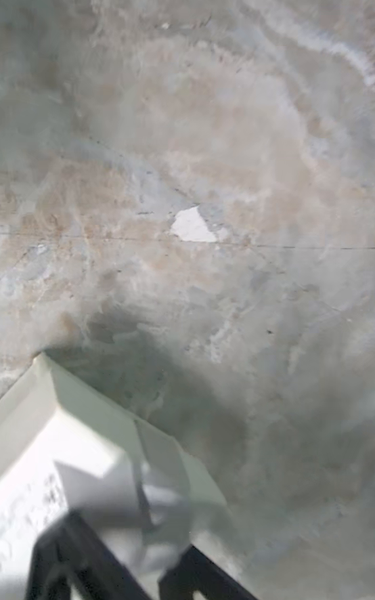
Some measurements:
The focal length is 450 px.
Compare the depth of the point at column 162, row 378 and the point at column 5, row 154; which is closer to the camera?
Comparing how far the point at column 162, row 378 and the point at column 5, row 154 are from the camera, the nearer is the point at column 5, row 154.
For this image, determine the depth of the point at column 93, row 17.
From the lens, the point at column 93, row 17 is about 15.8 centimeters away.
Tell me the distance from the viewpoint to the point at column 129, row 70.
The point at column 129, row 70 lies at roughly 16.7 centimeters from the camera.
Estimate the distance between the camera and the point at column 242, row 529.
The distance from the camera to the point at column 242, row 529 is 24.2 centimeters.
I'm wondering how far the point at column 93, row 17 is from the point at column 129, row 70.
The point at column 93, row 17 lies at a distance from the point at column 129, row 70 of about 2.1 centimeters.
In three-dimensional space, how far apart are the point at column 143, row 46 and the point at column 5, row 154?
The point at column 143, row 46 and the point at column 5, row 154 sit about 6.4 centimeters from each other.
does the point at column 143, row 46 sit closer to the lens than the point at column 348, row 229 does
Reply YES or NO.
YES
